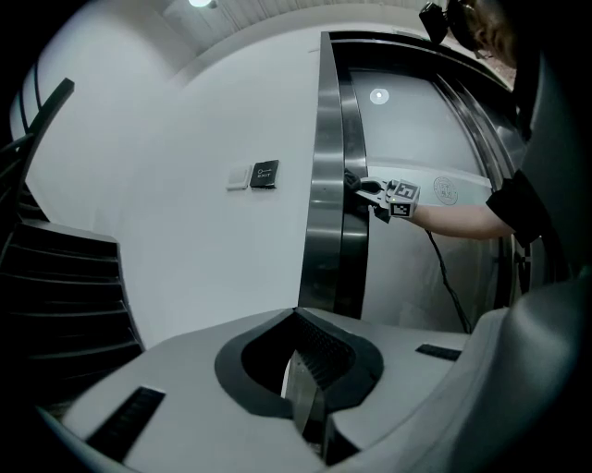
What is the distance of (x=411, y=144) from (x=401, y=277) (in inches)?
21.99

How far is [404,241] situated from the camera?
0.434 m

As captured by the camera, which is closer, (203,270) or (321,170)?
(321,170)

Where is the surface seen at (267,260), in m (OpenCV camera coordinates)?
(-0.075, 0.071, 0.349)

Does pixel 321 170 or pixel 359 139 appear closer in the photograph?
pixel 321 170

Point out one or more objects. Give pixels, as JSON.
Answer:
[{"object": "cable", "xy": [444, 278]}]

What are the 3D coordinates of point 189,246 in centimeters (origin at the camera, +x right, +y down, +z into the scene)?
(-41.8, 5.0, 46.1)

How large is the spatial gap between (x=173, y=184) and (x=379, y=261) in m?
1.062

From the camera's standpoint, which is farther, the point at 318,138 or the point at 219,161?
the point at 219,161

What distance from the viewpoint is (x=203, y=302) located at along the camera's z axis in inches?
15.59

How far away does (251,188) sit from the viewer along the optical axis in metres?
0.412

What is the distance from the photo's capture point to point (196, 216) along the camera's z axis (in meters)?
0.473

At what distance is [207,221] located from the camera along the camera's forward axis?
446 mm

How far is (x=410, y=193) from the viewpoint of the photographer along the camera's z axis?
1.000 ft

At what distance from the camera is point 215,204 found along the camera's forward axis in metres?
0.448

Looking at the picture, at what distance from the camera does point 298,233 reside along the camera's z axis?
33.8 centimetres

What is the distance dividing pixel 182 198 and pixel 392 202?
82.1cm

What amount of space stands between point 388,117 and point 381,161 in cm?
29.9
